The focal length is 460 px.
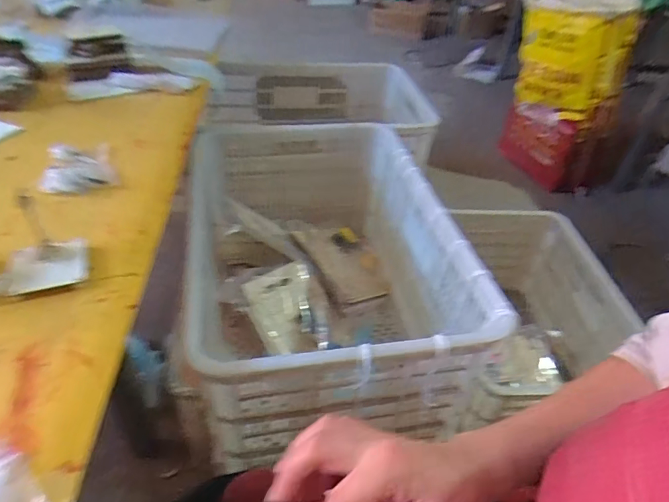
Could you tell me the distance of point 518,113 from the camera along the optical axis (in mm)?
1926

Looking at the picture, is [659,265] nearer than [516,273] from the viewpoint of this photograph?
No

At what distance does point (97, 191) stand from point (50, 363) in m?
0.271

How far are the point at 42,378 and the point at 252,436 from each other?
30.7 centimetres

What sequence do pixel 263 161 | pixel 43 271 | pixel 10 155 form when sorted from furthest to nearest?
pixel 263 161 → pixel 10 155 → pixel 43 271

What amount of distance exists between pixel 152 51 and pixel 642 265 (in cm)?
180.2

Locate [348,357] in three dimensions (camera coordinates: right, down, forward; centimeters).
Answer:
(1.7, 12.5, 54.3)

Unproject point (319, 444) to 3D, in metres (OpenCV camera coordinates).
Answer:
(-0.011, 0.145, 0.346)

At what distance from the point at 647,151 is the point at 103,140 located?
2101 millimetres

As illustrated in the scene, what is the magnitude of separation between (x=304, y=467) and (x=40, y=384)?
0.245 meters

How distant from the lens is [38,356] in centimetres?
42.1

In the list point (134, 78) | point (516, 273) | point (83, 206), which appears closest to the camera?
point (83, 206)

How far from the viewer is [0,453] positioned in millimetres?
349

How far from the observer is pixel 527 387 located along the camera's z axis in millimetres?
1092

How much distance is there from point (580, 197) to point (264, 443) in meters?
1.861

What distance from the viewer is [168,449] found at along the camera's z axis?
1.088 m

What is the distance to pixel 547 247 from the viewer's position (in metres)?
1.419

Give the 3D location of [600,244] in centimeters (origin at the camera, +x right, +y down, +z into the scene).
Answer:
(98.1, -2.6, 170.8)

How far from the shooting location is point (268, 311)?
35.89 inches

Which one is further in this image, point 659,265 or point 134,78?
point 659,265

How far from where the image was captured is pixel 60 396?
15.67 inches

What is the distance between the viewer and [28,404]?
38.6 cm

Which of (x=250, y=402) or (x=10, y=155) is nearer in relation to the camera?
(x=250, y=402)
